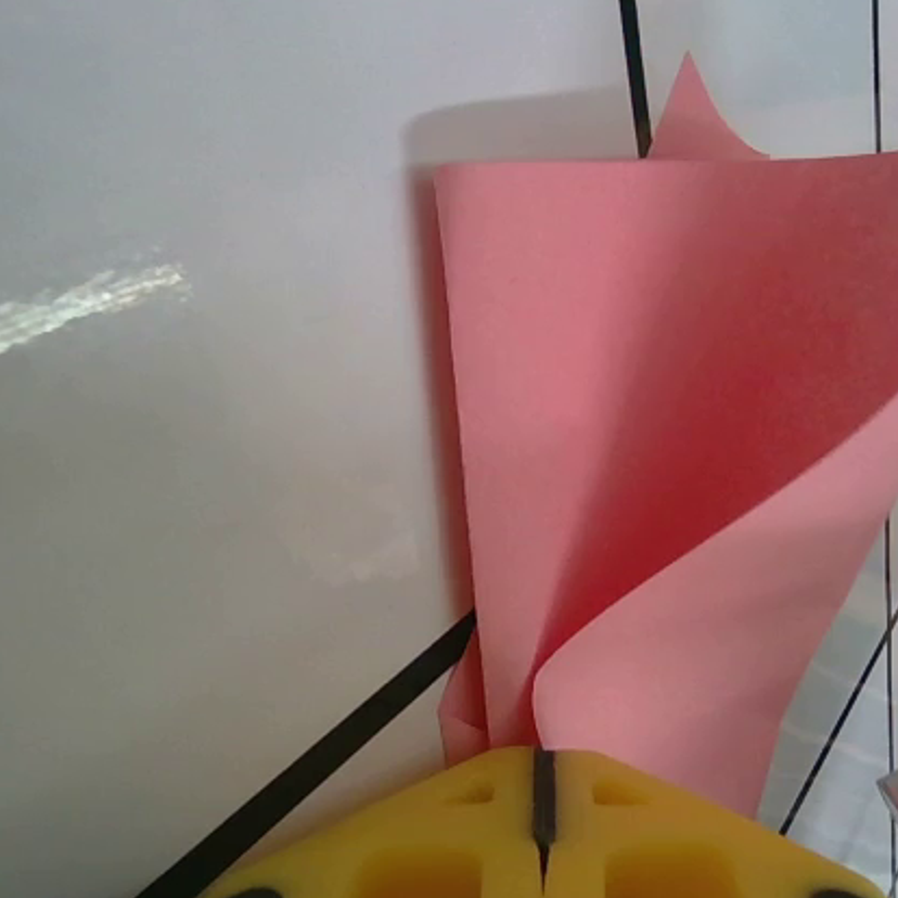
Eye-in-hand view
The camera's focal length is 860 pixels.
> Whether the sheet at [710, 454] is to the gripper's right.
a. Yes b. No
a
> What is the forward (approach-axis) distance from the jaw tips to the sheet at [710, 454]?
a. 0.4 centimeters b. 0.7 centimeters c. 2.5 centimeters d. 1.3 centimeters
c
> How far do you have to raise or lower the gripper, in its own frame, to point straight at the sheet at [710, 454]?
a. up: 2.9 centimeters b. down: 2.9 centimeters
a
